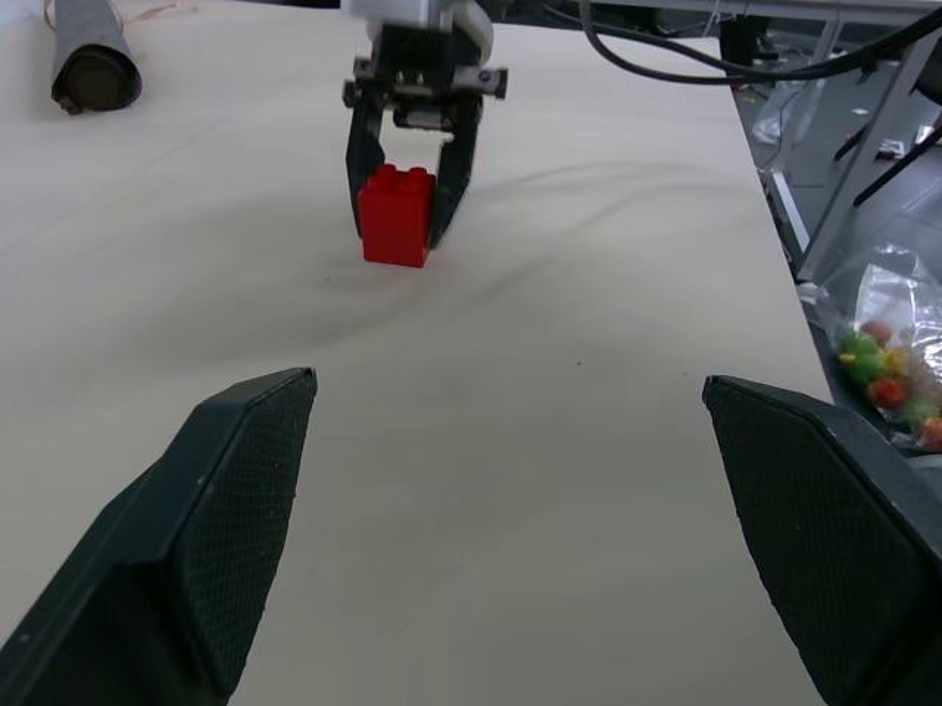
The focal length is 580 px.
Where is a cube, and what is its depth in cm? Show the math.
Pixel: (399, 219)
Endpoints: (389, 263), (398, 171)
Span in the image = √((398 − 389)² + (263 − 171)²) = 92 px
Actual span ≈ 4.6 cm
Depth = focal length × actual span / span in the image = 580 × 4.6 / 92 = 29.0 cm
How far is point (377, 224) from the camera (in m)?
0.283
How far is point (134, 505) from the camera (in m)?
0.061
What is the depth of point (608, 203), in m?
0.352
